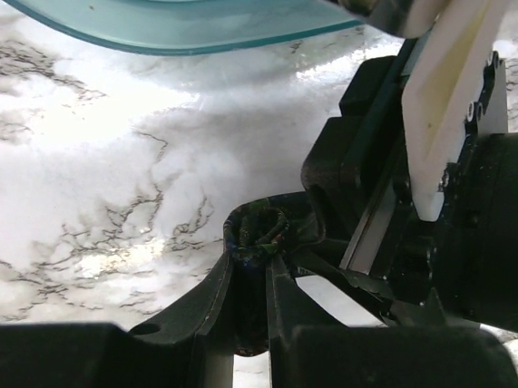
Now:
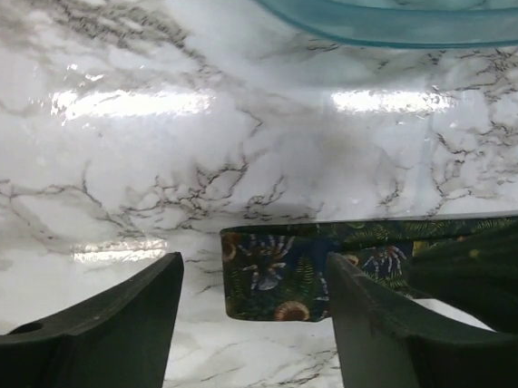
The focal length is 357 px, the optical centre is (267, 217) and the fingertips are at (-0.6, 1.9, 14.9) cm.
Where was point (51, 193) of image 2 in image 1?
out of view
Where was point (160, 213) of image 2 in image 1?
[77, 262]
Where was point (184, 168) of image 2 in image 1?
[91, 209]
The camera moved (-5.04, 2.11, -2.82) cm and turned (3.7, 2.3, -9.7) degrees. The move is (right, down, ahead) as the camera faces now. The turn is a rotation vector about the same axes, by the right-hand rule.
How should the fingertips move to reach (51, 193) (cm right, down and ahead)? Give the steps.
Match in image 1: out of view, so can't triangulate
Depth ≈ 20.4 cm
Right of the camera ≈ -12.5 cm
Down from the camera ≈ -1.4 cm
From the fingertips = (right, down, depth) - fingertips = (-12.5, -1.4, 20.4) - (-0.6, 1.9, 14.9) = (-11.9, -3.3, 5.5) cm
Between the fingers? no
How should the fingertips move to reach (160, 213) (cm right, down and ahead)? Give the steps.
Match in image 1: (77, 262)
Lens distortion: small
Corrected for the turn = (77, 262) rotated by (-3.7, -2.3, 9.7) degrees = (50, 252)
Shift in x = 50 - 160 = -110 px
Pixels from centre = 50 - 267 = -217 px
Depth = (focal length × move right - pixels from centre × move ahead) / shift = (357 × (-5.04) - (-217) × (-2.82)) / (-110) = (-1799.28 - 611.94) / (-110) = -2411.22 / (-110) = 21.9 cm
Right of the camera = (x - centre x) × depth / focal length = (160 - 267) × 21.9 / 357 = -6.6 cm
Down from the camera = (y - centre y) × depth / focal length = (213 - 217) × 21.9 / 357 = -0.2 cm
From the fingertips = (right, down, depth) - fingertips = (-6.6, -0.2, 21.9) - (-0.6, 1.9, 14.9) = (-6.0, -2.1, 7.0) cm
Between the fingers? no
